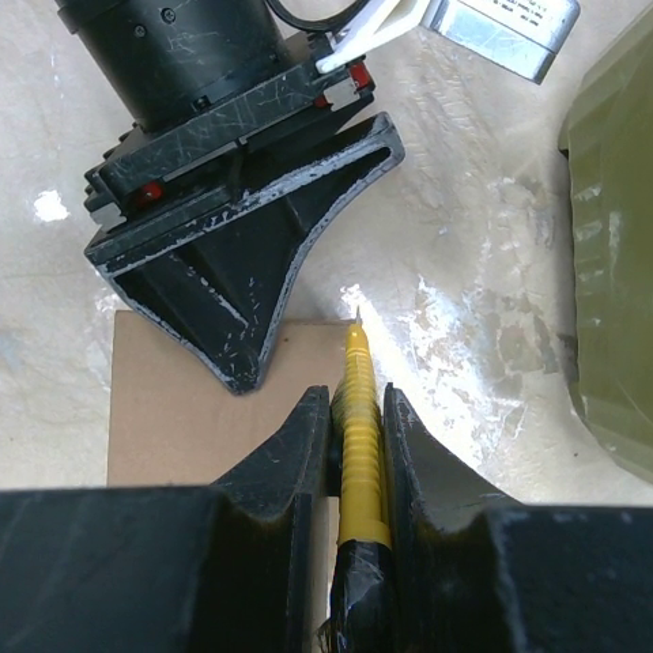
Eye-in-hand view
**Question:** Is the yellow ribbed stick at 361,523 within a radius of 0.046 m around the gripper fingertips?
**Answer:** no

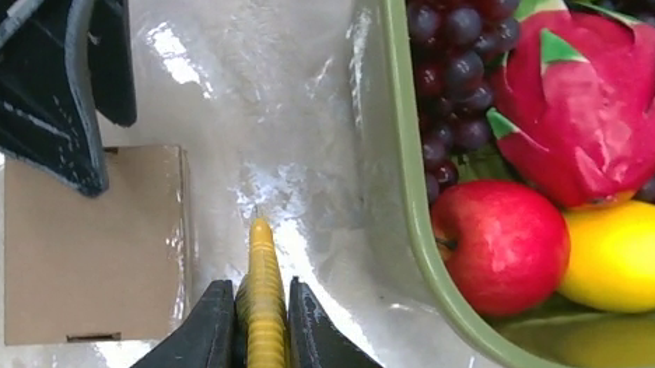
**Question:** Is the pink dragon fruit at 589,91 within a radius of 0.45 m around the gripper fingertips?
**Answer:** yes

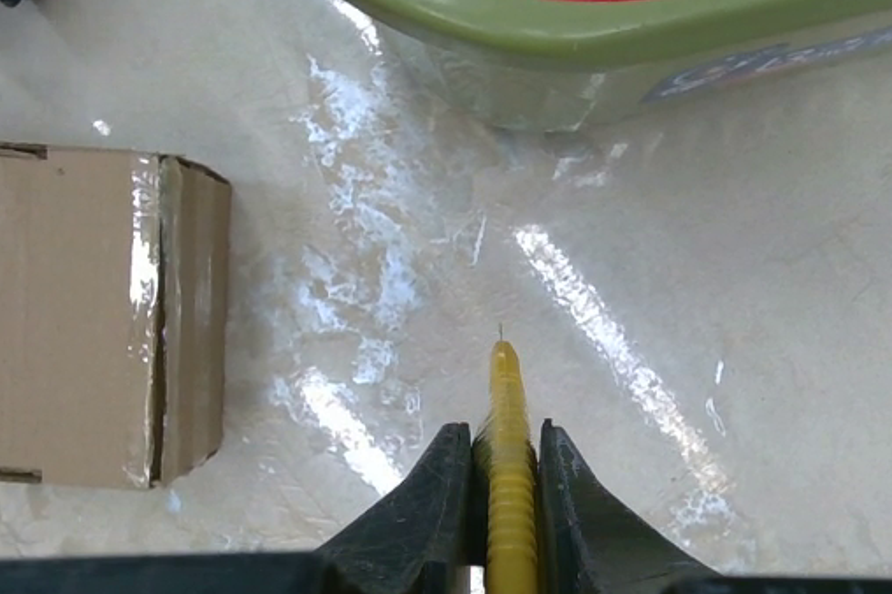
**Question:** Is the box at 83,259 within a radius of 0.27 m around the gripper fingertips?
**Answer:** yes

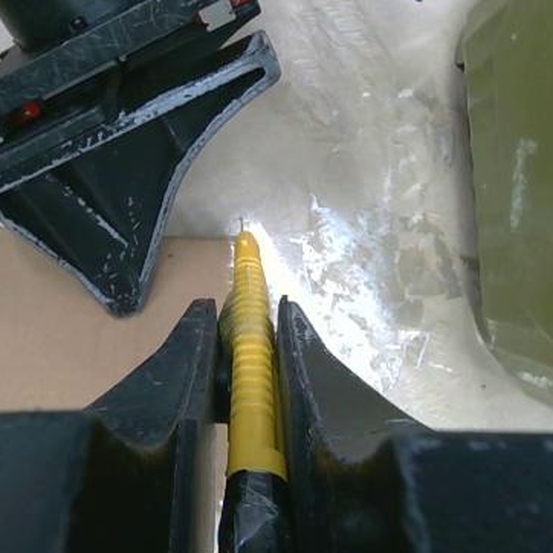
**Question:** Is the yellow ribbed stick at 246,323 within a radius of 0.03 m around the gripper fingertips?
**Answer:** yes

